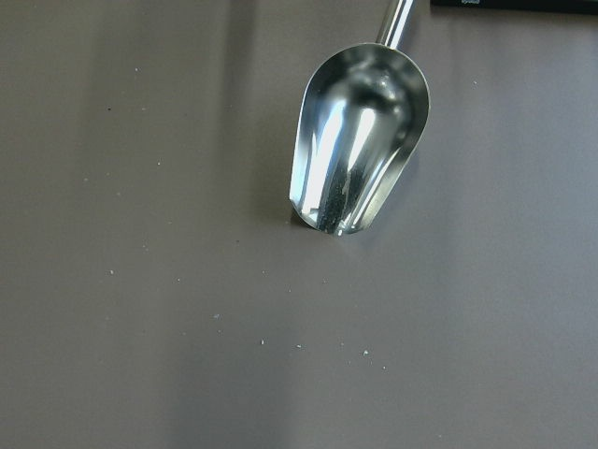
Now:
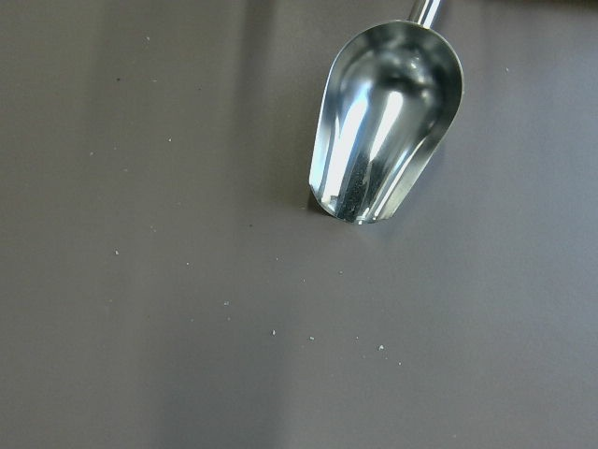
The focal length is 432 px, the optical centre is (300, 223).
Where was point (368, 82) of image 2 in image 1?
[342, 101]
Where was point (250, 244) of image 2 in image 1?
[238, 258]
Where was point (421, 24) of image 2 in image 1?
[388, 46]
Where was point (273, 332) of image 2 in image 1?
[262, 342]
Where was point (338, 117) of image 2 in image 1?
[315, 134]
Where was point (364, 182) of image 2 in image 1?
[344, 195]
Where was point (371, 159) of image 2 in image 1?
[349, 173]
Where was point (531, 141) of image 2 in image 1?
[501, 149]
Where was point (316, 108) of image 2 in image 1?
[293, 128]
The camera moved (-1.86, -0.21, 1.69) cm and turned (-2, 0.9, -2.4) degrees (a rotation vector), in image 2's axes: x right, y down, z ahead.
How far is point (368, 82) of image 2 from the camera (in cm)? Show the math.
In image 1: (342, 101)
Lens distortion: small
With the camera's turn undone = (342, 101) rotated by (2, -0.9, 2.4) degrees = (341, 87)
Parallax in x = 341 - 368 = -27 px
Pixels from centre = 341 - 300 = 41 px
Depth = (focal length * move right - pixels from centre * move ahead) / parallax = (432 * (-1.86) - 41 * 1.69) / (-27) = (-803.52 - 69.29) / (-27) = -872.81 / (-27) = 32.3 cm
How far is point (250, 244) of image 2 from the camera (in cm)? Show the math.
In image 1: (238, 258)
Lens distortion: small
With the camera's turn undone = (238, 258) rotated by (2, -0.9, 2.4) degrees = (230, 240)
Parallax in x = 230 - 250 = -20 px
Pixels from centre = 230 - 300 = -70 px
Depth = (focal length * move right - pixels from centre * move ahead) / parallax = (432 * (-1.86) - (-70) * 1.69) / (-20) = (-803.52 - (-118.3)) / (-20) = -685.22 / (-20) = 34.3 cm
